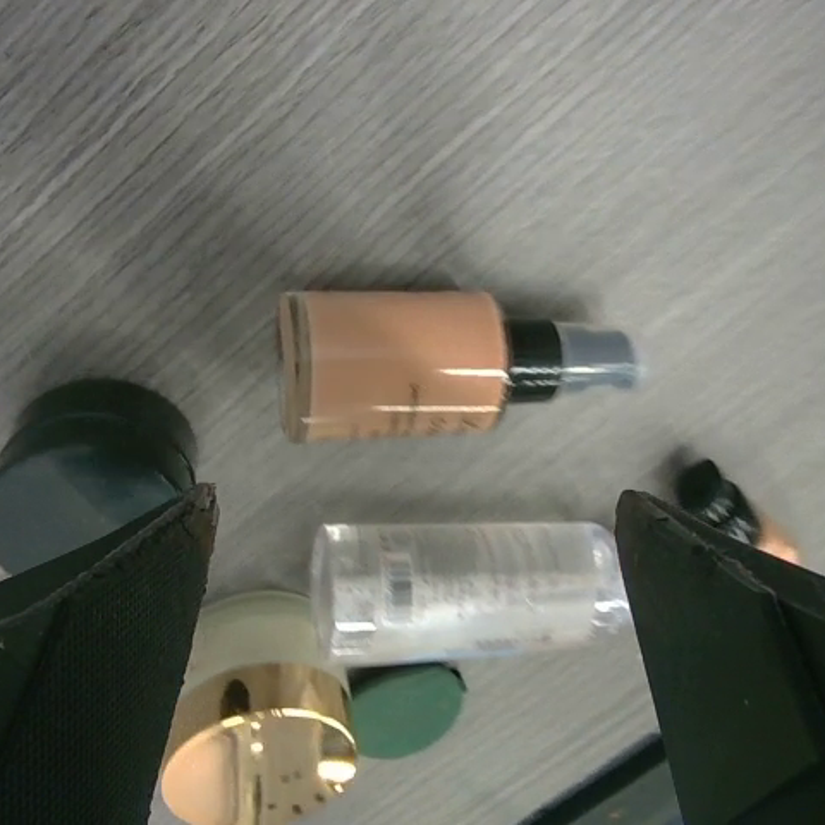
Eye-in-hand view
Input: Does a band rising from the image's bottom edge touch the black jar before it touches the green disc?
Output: no
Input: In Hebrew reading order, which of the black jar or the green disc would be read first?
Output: the green disc
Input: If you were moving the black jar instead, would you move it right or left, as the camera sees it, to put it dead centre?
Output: right
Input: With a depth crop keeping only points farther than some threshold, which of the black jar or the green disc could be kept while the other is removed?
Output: the green disc
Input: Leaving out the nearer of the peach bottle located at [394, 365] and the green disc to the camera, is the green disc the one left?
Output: yes
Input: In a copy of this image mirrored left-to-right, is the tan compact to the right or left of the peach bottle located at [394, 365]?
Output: right
